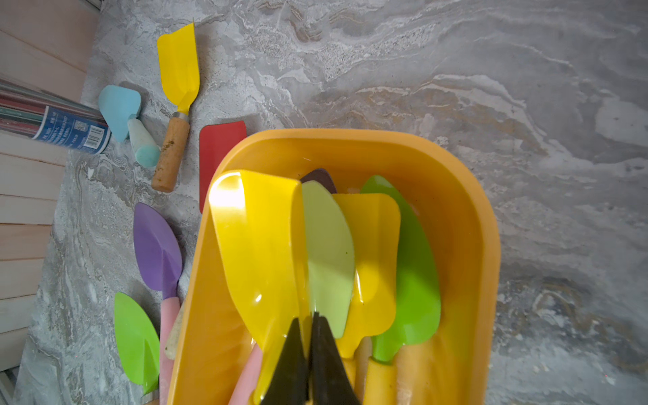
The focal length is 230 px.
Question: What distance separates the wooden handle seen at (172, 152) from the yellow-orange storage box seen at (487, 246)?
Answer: Best guess: 0.286m.

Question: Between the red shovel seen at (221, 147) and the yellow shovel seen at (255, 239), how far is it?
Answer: Close to 0.166m.

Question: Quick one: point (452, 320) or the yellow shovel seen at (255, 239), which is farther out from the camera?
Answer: point (452, 320)

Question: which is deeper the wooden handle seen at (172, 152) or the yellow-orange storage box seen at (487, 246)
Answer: The wooden handle.

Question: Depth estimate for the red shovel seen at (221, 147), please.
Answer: Approximately 0.229m.

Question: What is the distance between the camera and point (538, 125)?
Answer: Around 0.139m.

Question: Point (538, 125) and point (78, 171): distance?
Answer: approx 0.598m

